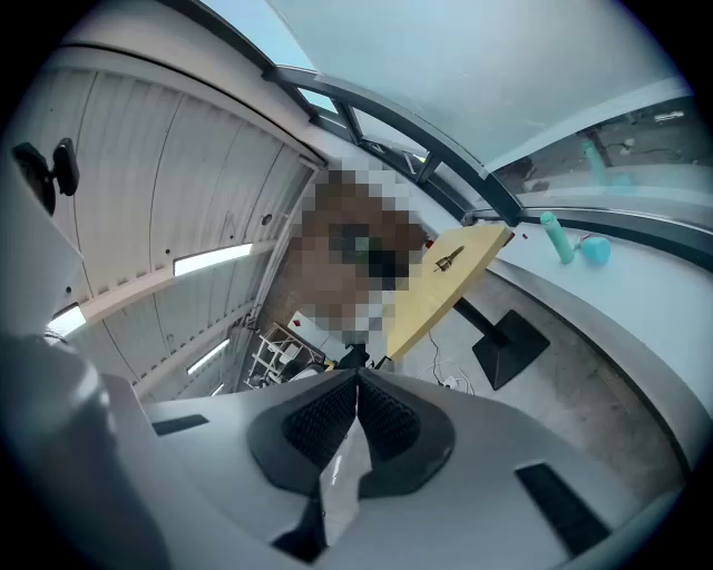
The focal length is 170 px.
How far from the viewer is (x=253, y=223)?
8.430 feet

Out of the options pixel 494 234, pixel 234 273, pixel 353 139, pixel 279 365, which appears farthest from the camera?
pixel 279 365

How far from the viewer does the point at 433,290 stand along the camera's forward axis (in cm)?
63.7

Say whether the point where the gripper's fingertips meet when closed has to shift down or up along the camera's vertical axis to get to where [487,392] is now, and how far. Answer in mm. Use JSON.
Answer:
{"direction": "down", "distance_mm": 580}

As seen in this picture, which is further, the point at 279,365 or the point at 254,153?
the point at 279,365

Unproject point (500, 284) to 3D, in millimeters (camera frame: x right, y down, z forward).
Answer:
(1206, -6, 1152)

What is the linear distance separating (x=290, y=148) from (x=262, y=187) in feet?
2.467

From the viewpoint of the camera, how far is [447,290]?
21.46 inches

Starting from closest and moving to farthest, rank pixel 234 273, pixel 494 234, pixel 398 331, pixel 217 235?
1. pixel 494 234
2. pixel 398 331
3. pixel 217 235
4. pixel 234 273

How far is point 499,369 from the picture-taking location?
0.747 metres

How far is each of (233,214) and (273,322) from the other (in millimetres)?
3117

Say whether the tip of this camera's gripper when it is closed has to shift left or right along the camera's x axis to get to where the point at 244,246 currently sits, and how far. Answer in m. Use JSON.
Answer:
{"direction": "left", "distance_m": 1.654}

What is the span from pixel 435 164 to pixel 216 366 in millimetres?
6605

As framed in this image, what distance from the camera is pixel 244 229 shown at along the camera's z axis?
2475 millimetres

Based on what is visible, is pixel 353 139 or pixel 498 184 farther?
pixel 353 139

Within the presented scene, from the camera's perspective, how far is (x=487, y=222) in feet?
3.935

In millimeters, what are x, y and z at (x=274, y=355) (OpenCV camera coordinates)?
(-2142, 1848, 3951)

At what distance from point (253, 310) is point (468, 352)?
173.15 inches

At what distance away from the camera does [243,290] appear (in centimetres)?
358.8

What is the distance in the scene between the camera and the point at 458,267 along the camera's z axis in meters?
0.562

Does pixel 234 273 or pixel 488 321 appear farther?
pixel 234 273

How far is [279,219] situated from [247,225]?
2.757 ft

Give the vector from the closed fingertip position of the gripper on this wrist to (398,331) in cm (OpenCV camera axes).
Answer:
(18.6, 14.6, 59.1)

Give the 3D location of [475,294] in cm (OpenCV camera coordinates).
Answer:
(112.5, 8.8, 140.1)

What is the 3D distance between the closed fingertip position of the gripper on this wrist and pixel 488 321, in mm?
1015

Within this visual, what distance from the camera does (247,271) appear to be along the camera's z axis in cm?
330.9

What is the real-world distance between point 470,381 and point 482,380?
0.306 ft
